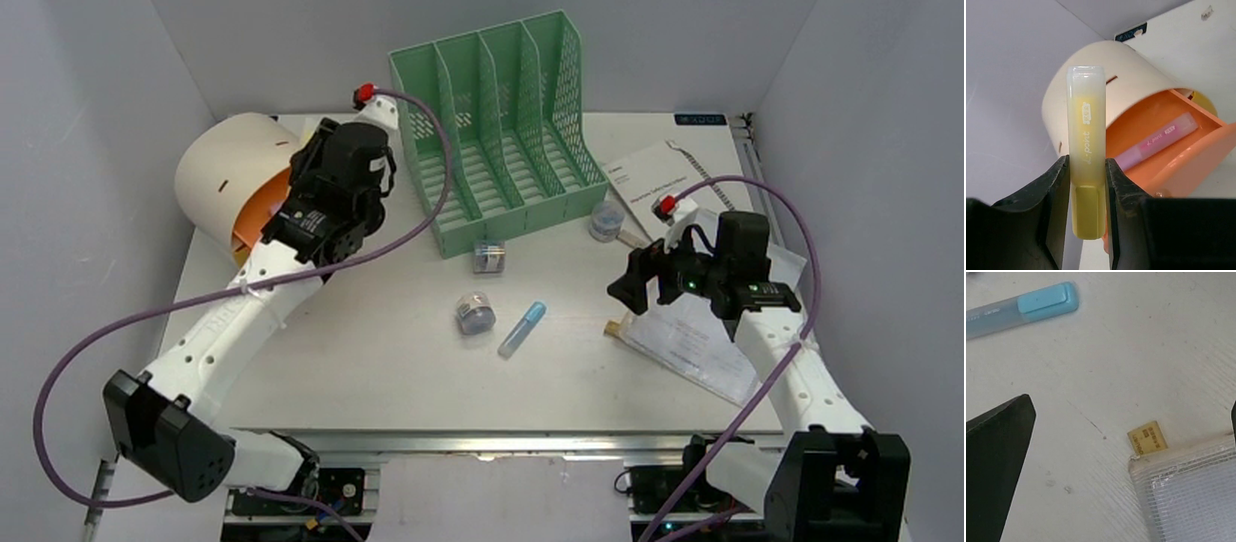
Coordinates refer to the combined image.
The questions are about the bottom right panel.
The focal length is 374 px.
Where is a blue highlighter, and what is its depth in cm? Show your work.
Pixel: (1013, 312)
Edges: (1006, 300), (1014, 327)
Span in pixels = sqrt((1014 - 1006)^2 + (327 - 300)^2) = 28 px
Actual span: about 2.3 cm
Distance from the camera = focal length * actual span / span in pixels = 374 * 2.3 / 28 = 30.7 cm
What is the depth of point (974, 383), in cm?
30.9
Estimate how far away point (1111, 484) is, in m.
0.275
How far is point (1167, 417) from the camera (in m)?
0.275
